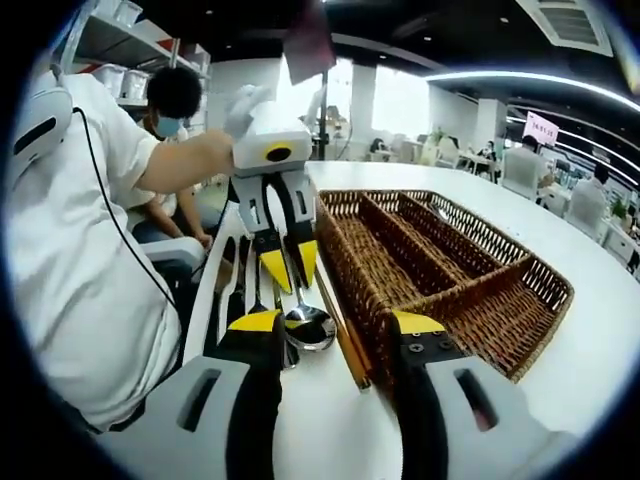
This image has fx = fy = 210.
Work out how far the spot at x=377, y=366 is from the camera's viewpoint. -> 13.4 centimetres or so.
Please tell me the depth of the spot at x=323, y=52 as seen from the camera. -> That's 67.9 centimetres.
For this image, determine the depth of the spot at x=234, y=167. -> Approximately 19.2 centimetres.
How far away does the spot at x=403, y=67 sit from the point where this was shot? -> The spot at x=403, y=67 sits about 348.9 centimetres away.
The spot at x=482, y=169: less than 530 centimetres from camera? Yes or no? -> yes
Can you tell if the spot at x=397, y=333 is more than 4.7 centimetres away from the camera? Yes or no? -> yes
